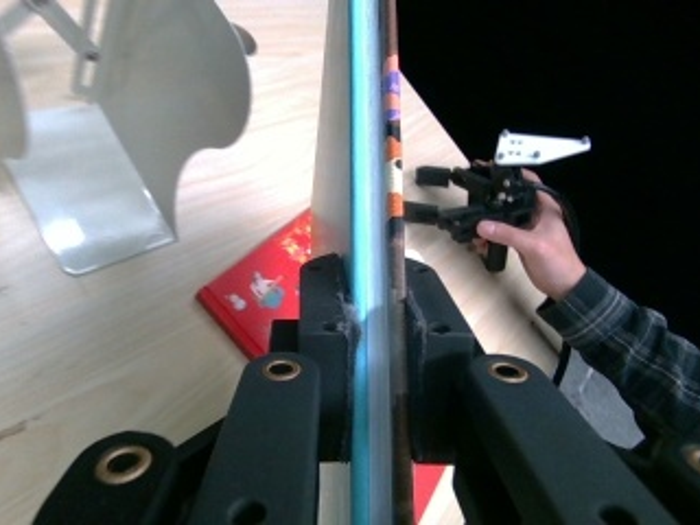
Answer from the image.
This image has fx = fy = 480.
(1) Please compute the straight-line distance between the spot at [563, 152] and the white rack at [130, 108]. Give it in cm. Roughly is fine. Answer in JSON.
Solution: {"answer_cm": 40}
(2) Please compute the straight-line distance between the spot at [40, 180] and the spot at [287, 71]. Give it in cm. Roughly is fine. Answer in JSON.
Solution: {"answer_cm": 31}
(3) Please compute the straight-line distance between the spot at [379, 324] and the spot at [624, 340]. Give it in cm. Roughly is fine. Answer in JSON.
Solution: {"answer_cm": 50}
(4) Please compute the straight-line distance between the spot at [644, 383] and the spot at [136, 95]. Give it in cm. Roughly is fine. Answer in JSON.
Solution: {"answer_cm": 54}
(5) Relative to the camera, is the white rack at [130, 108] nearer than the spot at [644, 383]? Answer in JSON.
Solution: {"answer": true}
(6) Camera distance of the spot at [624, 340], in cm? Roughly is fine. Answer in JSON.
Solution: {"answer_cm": 50}
